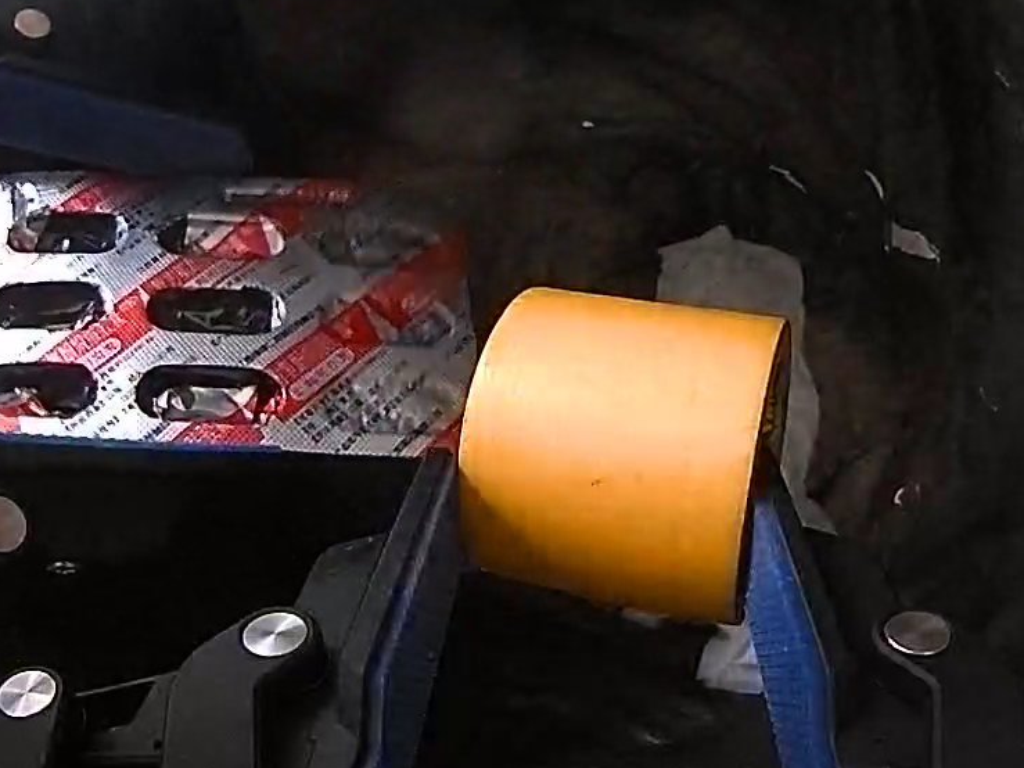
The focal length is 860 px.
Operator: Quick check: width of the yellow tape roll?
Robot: 3.9 centimetres.
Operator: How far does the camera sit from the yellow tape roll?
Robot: 10.7 centimetres.
